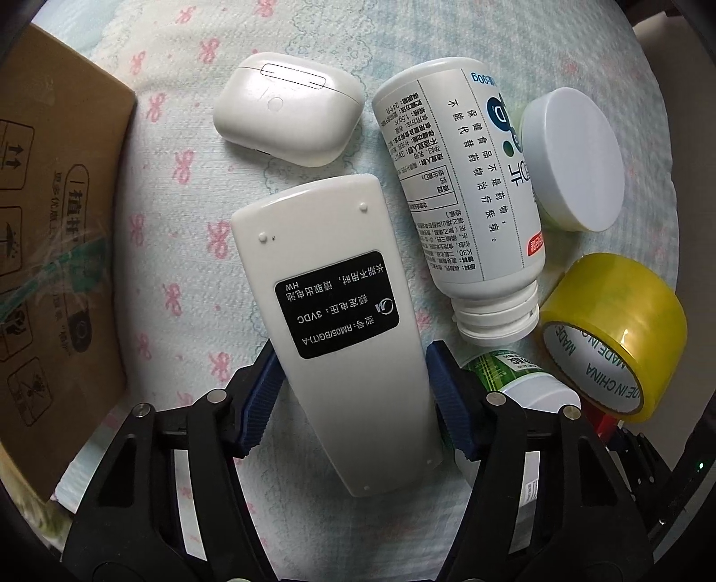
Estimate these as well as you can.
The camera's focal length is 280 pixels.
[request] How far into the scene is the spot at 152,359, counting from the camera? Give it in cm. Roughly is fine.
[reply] 12cm
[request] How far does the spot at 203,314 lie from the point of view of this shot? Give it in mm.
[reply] 121mm
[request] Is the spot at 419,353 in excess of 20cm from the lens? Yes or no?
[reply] no
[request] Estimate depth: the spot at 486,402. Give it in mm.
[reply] 73mm
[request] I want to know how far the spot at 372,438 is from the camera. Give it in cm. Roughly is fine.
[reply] 10cm
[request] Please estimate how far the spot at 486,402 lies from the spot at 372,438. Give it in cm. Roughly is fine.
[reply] 5cm
